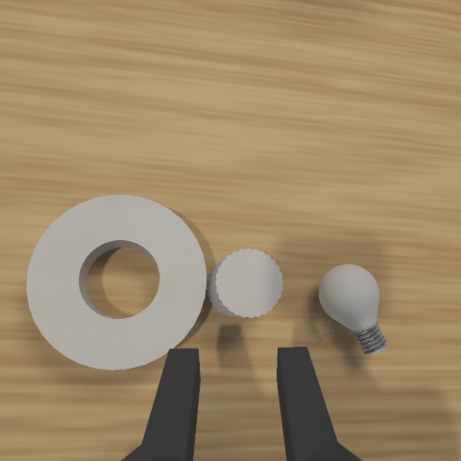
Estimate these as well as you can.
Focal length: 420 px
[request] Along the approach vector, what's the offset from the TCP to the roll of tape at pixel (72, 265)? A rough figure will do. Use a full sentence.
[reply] The roll of tape at pixel (72, 265) lies ahead of the gripper tips, along the gripper axis, by 5 centimeters.
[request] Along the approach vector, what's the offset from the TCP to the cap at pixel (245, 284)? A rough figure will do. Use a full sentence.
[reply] The cap at pixel (245, 284) lies ahead of the gripper tips, along the gripper axis, by 4 centimeters.
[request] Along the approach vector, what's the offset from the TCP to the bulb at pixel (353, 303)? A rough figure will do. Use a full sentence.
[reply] The bulb at pixel (353, 303) lies ahead of the gripper tips, along the gripper axis, by 5 centimeters.
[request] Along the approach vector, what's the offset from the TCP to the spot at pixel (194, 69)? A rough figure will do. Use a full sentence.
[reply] The spot at pixel (194, 69) lies ahead of the gripper tips, along the gripper axis, by 13 centimeters.
